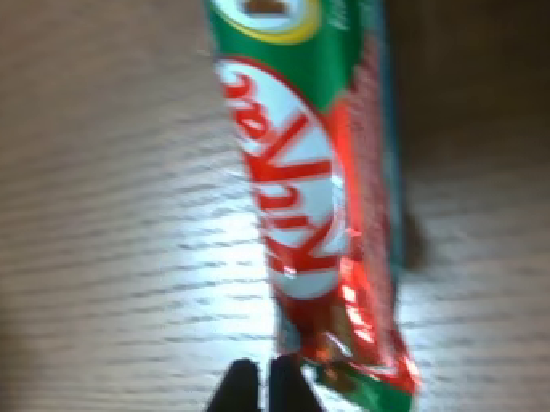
Operator: Please tell me the depth of point (520, 212) as seen from the camera.
Robot: 104 mm
Operator: How much more distant from the viewpoint is point (45, 186) than point (396, 233)?
Robot: 29 mm
Operator: Which is at a greater distance from the camera, point (422, 393) or point (15, 334)?
Robot: point (15, 334)
Operator: Of point (412, 189) and point (186, 335), which has the smaller depth?
Robot: point (412, 189)
Operator: Point (15, 334) and point (520, 212): distance?
Robot: 144 mm
Operator: I'd like to know the distance between point (396, 233) and point (186, 335).
Robot: 67 mm
